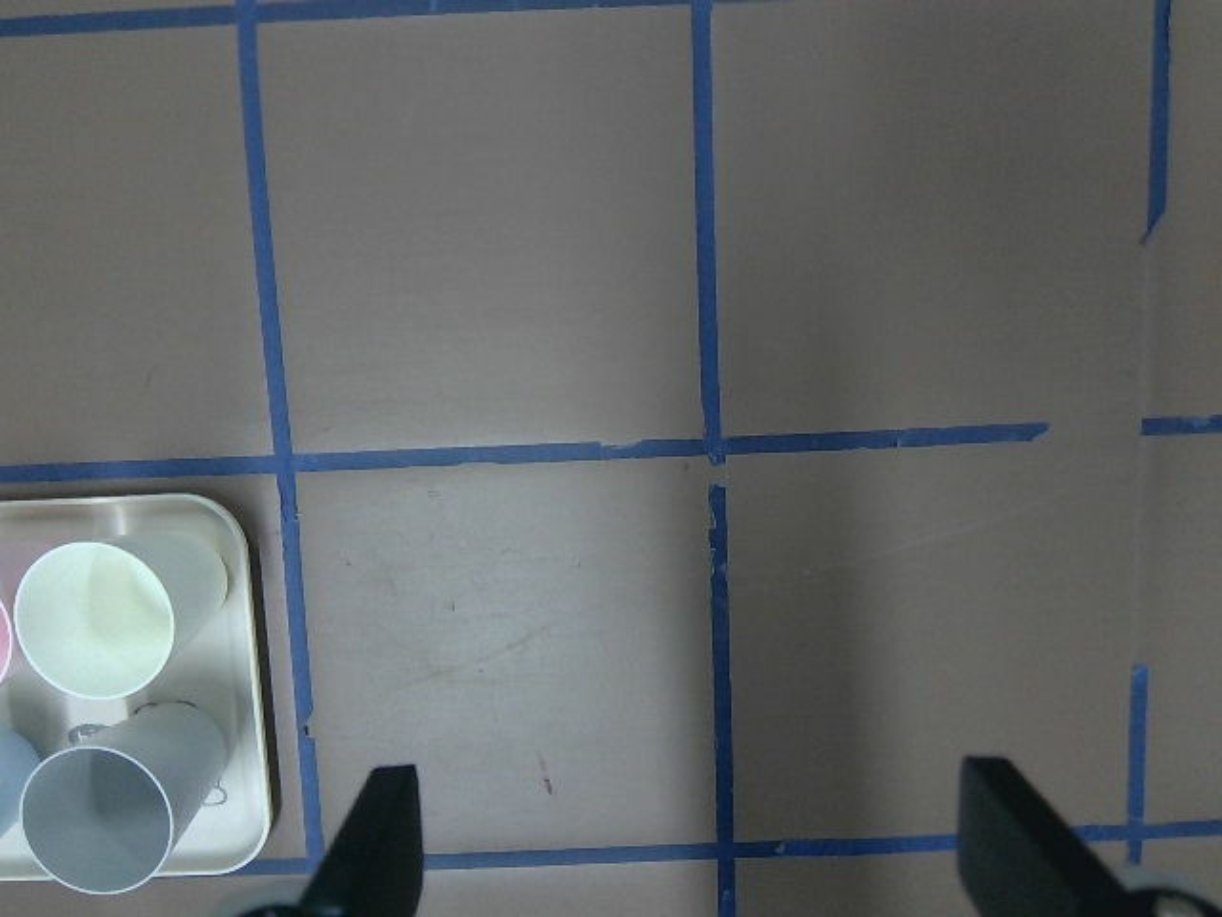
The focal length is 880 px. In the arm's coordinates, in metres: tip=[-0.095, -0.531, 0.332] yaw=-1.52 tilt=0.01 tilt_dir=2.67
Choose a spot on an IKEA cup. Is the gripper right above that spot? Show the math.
IKEA cup: pixel (104, 612)
Going straight down, the gripper lands at: (641, 496)
Error right in the image ≈ -0.289 m
Error up in the image ≈ -0.054 m
Image right, in the arm's axes = (cos(yaw), sin(yaw)) = (cos(-1.52), sin(-1.52)) = (0.051, -0.999)
Image up, in the arm's axes = (-sin(yaw), cos(yaw)) = (0.999, 0.051)
Move = error right × image right + error up × image up = -0.289 × (0.051, -0.999) + (-0.054) × (0.999, 0.051) = (-0.069, 0.286) m
New position = tip + move = (-0.095, -0.531) + (-0.069, 0.286) = (-0.164, -0.245) m
Length of the move = √((-0.069)² + 0.286²) = 0.294 m
Lined up (within 0.02 m)? 0.294 ≥ 0.02, so no
